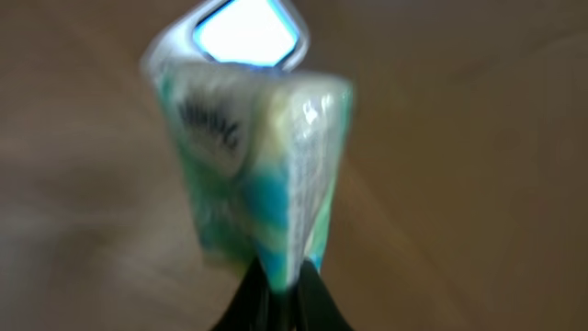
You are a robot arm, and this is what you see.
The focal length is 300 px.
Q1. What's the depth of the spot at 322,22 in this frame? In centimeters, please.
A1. 31.5 centimeters.

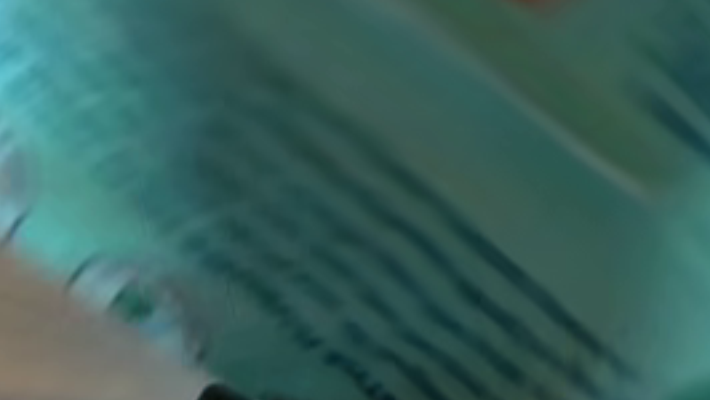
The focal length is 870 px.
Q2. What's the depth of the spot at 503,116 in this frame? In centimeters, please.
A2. 8.0 centimeters.

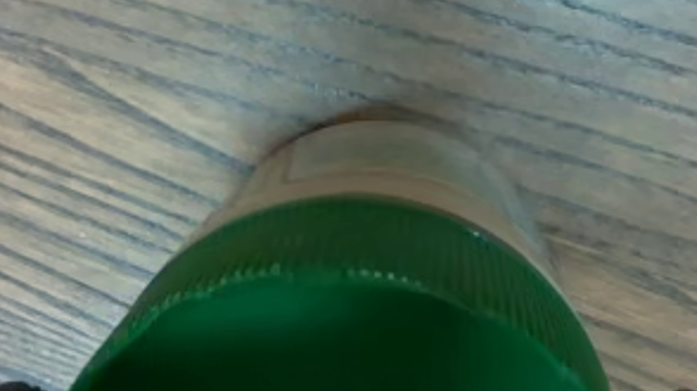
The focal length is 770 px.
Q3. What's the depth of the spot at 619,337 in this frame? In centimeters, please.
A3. 16.1 centimeters.

